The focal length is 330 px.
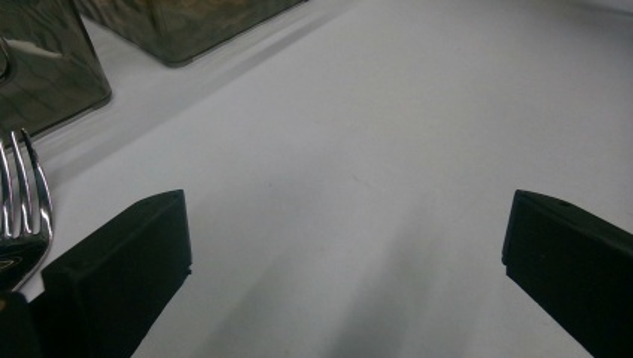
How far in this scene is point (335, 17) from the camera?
0.262 meters

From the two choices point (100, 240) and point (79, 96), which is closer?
point (100, 240)

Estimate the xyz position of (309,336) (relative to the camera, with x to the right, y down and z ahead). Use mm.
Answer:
(-3, 57, 117)

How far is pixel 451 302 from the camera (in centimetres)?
13.1

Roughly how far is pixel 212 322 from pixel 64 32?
0.138 meters

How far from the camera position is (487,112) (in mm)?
211

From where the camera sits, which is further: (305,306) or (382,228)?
(382,228)

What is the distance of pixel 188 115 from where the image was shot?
0.577 ft

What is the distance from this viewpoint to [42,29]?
132 mm

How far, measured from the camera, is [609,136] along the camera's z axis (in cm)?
21.1

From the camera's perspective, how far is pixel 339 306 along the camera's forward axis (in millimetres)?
125

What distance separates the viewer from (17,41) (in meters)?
0.127

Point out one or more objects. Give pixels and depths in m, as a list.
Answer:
- fork [21, 194]: 0.136 m

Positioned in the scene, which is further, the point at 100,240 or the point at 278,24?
the point at 278,24

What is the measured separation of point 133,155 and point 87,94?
0.042 meters

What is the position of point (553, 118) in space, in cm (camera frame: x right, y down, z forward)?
(15.9, -4.1, 21.6)

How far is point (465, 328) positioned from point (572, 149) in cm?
14.6
